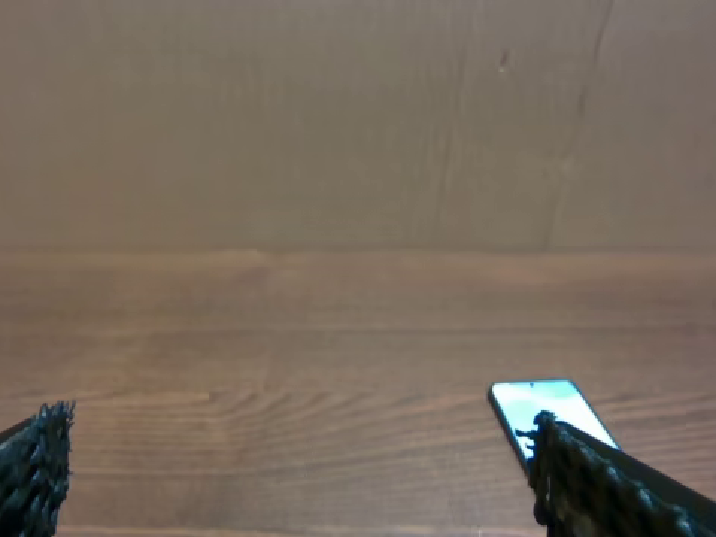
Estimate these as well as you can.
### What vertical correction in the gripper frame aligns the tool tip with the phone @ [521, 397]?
down by 20.2cm

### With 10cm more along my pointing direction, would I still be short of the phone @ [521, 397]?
yes

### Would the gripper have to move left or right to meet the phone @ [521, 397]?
right

